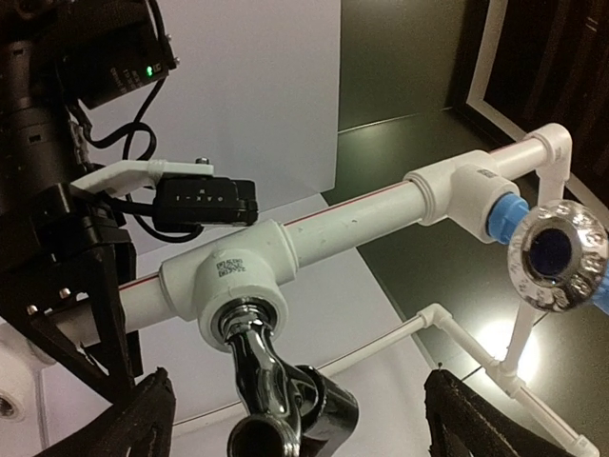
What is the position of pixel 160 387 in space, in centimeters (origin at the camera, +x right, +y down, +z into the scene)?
(-4.2, 4.8, 8.6)

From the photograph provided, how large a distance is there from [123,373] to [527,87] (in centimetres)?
162.8

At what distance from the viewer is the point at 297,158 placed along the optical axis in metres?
0.844

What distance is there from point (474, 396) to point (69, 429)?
2.812 ft

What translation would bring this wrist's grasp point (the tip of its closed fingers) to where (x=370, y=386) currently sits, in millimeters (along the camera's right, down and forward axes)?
(152, 280, 535)

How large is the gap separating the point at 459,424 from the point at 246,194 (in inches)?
5.20

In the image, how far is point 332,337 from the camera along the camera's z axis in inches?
27.83

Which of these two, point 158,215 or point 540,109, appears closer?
point 158,215

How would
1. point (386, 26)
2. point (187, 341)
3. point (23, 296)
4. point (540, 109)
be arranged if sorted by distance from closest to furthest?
point (23, 296) < point (187, 341) < point (386, 26) < point (540, 109)

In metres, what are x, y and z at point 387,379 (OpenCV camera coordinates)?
(0.193, 0.322, 0.635)

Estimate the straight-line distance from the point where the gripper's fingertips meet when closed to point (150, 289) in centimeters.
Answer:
8.8

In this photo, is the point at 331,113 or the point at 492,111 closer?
the point at 331,113

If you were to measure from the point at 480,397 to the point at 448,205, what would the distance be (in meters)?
0.137

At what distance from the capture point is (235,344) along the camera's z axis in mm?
111

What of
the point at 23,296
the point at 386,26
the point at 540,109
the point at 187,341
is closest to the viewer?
the point at 23,296

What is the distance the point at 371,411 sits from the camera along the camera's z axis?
0.591 meters

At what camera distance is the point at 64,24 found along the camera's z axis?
0.109m

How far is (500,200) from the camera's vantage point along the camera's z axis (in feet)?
0.514

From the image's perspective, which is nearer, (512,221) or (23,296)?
(23,296)

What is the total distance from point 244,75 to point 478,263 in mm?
812

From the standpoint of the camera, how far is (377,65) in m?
1.104

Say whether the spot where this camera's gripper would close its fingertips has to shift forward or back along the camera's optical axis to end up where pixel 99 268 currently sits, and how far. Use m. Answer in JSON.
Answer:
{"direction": "forward", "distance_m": 0.025}

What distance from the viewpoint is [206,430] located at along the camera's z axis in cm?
56.7

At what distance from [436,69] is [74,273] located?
4.828ft

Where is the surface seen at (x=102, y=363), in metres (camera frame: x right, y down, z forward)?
(-0.097, 0.067, 0.134)

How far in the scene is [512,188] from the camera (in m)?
0.159

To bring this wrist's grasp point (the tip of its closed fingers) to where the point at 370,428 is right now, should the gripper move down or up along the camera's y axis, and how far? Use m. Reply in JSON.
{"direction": "down", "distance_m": 0.351}
